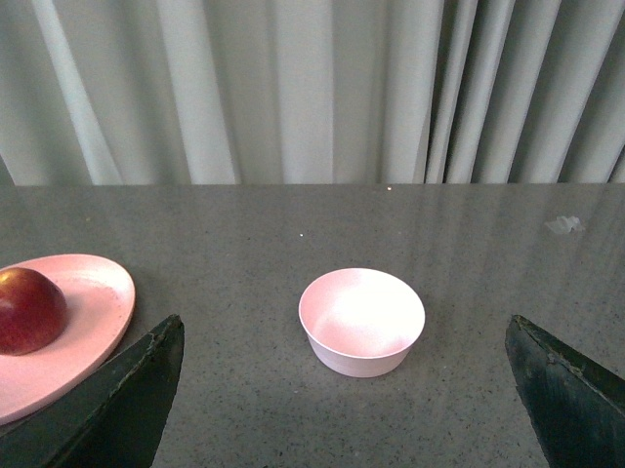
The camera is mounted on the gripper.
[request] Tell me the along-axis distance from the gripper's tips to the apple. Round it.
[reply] 21 centimetres
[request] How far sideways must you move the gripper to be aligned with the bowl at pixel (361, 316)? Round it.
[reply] Right 5 centimetres
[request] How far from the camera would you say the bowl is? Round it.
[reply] 43 centimetres
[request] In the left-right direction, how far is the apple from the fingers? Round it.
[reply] Left 28 centimetres
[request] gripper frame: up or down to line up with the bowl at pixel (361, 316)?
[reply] Down
